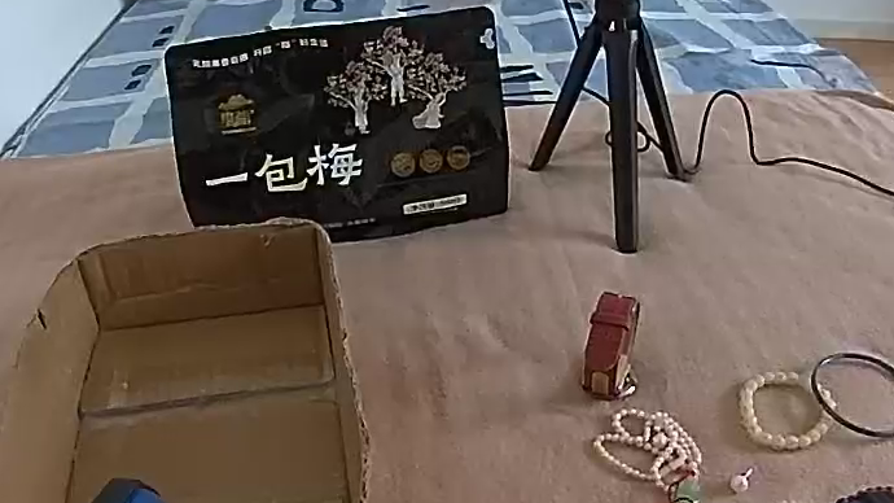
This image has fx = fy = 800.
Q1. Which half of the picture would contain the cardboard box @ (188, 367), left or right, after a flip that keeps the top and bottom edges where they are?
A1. right

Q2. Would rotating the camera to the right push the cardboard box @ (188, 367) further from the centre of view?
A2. yes

